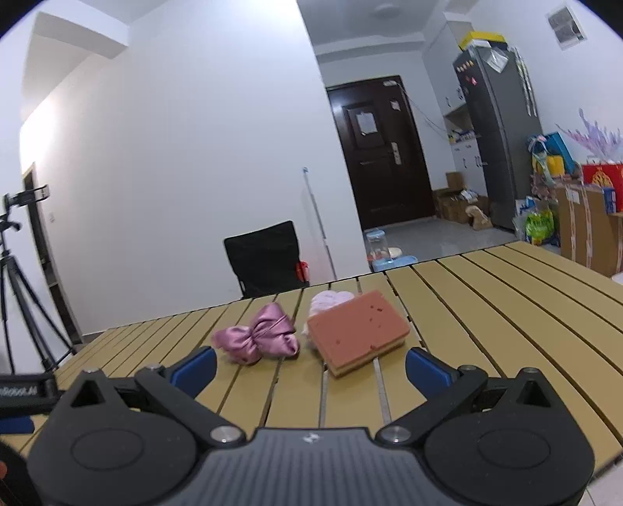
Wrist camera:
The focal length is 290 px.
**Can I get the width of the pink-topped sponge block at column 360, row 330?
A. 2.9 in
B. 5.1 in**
A

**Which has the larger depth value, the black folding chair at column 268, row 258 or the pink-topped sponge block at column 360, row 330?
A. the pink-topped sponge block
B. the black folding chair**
B

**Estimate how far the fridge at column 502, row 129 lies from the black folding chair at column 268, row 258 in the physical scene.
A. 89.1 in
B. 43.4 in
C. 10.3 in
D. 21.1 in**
A

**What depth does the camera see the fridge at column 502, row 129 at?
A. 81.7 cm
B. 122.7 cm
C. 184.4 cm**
C

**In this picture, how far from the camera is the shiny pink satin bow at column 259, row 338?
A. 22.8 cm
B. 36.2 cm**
B

